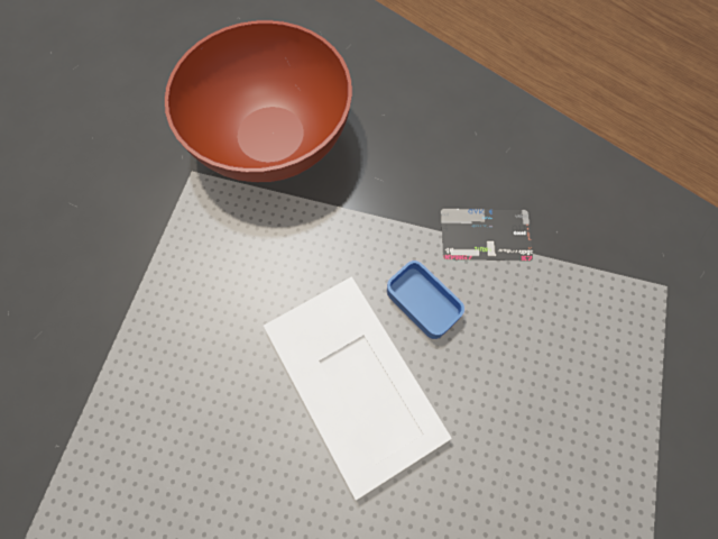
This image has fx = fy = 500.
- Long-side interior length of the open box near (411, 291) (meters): 0.063
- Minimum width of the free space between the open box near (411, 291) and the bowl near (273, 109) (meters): 0.126
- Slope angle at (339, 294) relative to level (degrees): 0
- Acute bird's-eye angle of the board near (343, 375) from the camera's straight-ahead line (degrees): 30
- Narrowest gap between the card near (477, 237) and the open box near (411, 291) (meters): 0.026
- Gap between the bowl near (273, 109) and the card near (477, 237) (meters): 0.123
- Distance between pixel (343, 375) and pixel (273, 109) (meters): 0.295
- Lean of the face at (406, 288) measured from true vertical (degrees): 90
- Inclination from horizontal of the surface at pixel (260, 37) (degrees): 76
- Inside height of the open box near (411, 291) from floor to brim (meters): 0.016
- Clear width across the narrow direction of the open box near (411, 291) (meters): 0.036
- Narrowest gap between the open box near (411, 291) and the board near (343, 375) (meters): 0.021
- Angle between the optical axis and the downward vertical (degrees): 21
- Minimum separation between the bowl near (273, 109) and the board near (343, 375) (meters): 0.108
